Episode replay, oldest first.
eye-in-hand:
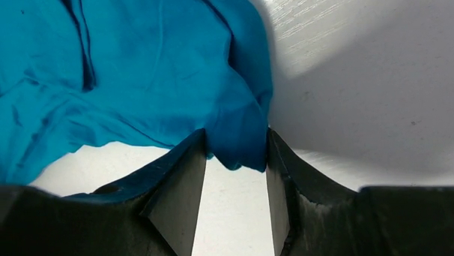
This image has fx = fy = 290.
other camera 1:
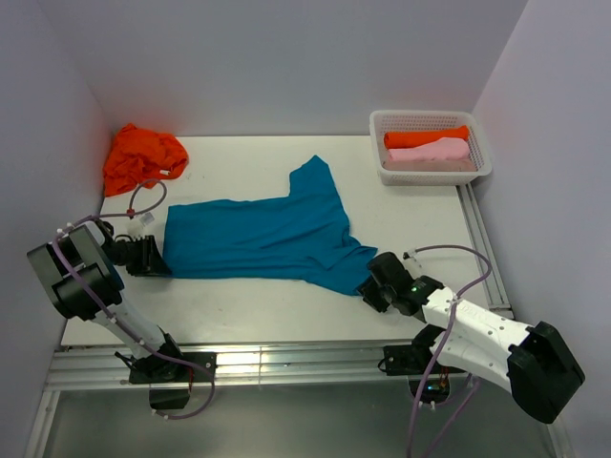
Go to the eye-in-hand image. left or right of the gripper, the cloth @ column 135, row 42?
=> Left.
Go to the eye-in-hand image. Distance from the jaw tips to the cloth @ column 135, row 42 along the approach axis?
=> 1.6 in.
